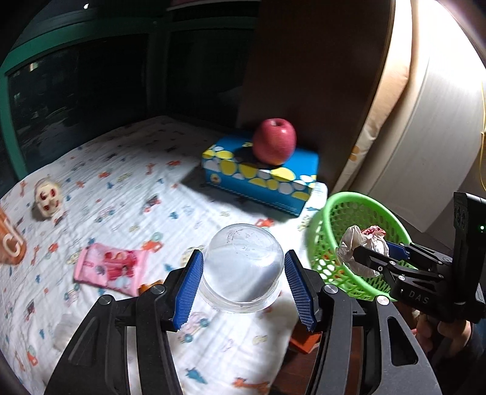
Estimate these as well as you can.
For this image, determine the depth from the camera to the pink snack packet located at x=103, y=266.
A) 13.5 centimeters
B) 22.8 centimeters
B)
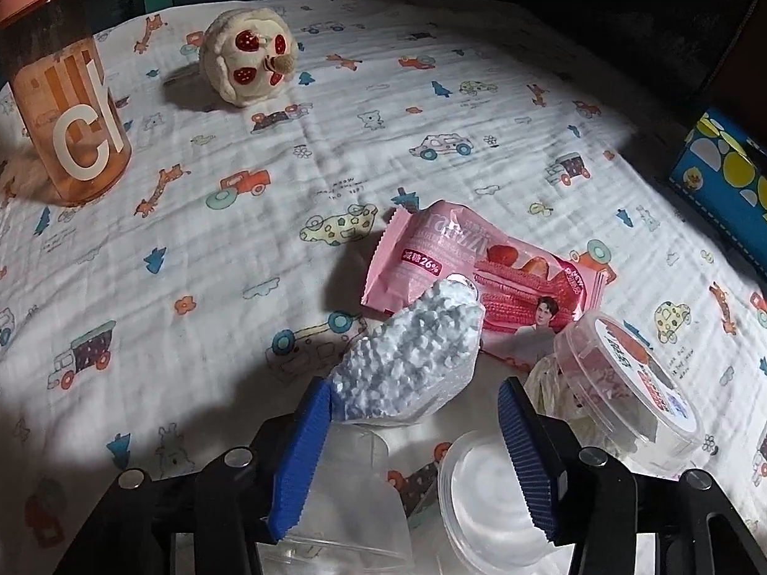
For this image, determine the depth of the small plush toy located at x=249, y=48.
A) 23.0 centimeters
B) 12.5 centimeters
A)
